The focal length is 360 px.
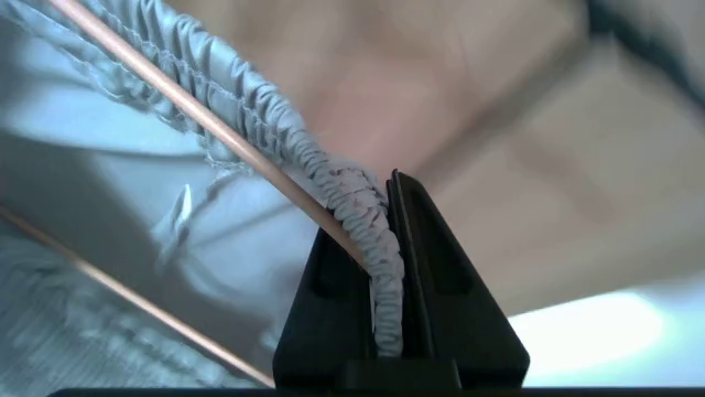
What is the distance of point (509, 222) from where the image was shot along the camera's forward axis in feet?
2.92

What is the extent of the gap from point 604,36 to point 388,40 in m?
0.34

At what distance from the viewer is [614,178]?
73.8 cm

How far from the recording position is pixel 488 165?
2.594ft

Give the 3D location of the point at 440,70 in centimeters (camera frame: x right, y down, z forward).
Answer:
(16.4, -24.4, 65.8)

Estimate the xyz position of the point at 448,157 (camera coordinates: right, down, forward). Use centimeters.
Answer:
(21.6, -9.8, 79.0)

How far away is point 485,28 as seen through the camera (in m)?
0.58

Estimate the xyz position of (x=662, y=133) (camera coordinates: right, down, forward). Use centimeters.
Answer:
(57.1, -12.4, 64.5)

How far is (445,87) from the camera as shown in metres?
0.68

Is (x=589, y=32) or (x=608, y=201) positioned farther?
(x=608, y=201)

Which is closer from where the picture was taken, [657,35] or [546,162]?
[657,35]

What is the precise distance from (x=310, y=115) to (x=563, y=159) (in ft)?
1.82

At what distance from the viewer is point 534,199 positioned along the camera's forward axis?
833 mm

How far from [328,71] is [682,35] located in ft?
1.89

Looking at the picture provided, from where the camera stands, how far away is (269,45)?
2.331 feet

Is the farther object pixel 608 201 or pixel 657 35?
pixel 608 201

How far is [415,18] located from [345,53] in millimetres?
150

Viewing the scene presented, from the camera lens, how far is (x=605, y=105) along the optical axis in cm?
63.5

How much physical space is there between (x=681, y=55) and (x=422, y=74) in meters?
0.40

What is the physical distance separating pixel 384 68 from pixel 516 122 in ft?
0.91

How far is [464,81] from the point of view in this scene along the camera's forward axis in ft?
2.17
